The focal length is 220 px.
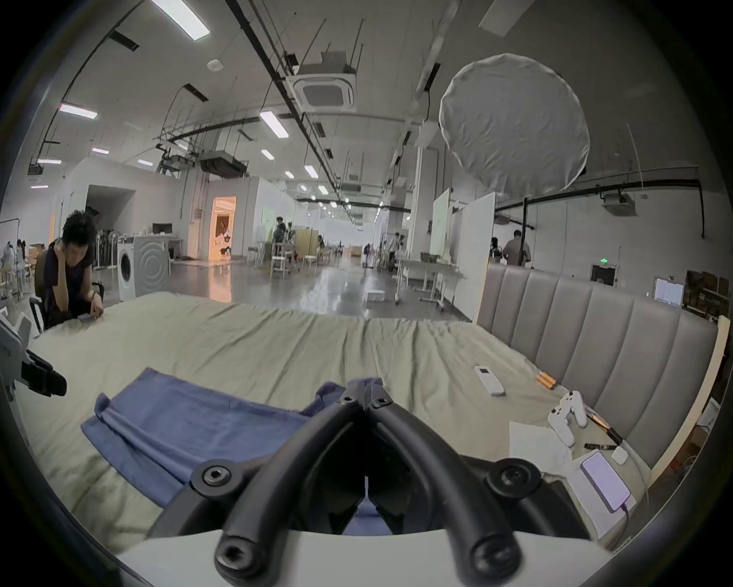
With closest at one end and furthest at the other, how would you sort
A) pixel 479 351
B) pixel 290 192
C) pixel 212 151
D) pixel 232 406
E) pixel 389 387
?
1. pixel 232 406
2. pixel 389 387
3. pixel 479 351
4. pixel 212 151
5. pixel 290 192

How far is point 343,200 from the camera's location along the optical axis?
23.685ft

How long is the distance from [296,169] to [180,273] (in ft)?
17.17

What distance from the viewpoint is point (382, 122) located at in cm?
516.1

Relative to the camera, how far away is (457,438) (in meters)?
0.34

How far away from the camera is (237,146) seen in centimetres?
508.9

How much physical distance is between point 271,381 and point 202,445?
0.24 m

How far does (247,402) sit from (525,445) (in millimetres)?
578

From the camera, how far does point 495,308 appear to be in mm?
927

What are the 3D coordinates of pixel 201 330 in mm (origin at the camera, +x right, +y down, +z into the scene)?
(-603, 135, 633)

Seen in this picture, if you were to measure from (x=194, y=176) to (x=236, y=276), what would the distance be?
4594 mm

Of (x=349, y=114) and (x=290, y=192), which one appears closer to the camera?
(x=349, y=114)

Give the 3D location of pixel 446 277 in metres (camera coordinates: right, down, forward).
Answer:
(1.511, -0.303, 3.905)

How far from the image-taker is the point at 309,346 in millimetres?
681

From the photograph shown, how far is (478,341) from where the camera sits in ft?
2.80

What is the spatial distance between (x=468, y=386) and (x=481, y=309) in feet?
2.11

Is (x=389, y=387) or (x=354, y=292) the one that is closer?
(x=389, y=387)

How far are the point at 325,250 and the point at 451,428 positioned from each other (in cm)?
677.0

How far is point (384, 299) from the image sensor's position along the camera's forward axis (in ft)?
12.19

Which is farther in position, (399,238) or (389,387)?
(399,238)

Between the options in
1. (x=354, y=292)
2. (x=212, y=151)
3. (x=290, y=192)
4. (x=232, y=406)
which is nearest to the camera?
(x=232, y=406)

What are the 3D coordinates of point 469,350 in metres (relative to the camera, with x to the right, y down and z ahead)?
(0.394, 0.219, 0.759)

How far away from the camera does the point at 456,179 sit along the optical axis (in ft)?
18.40
